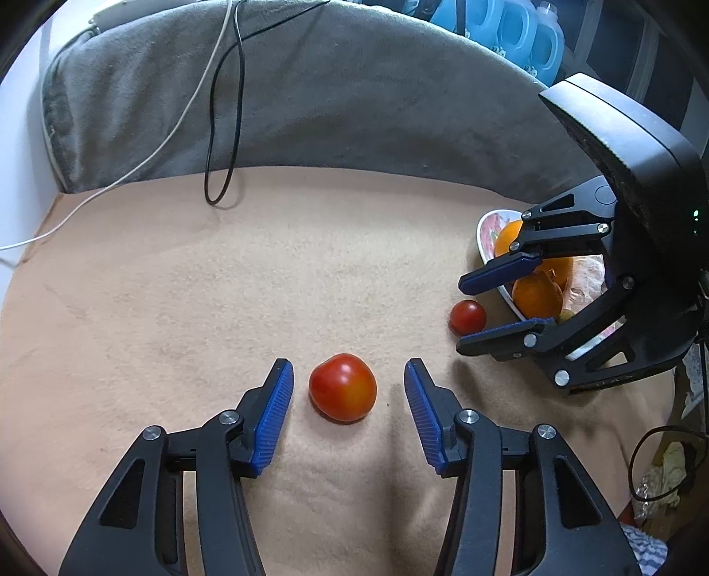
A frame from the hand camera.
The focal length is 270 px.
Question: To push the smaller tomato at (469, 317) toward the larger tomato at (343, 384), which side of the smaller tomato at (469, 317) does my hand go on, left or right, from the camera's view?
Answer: right

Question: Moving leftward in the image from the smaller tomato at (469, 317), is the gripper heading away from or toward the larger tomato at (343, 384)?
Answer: toward

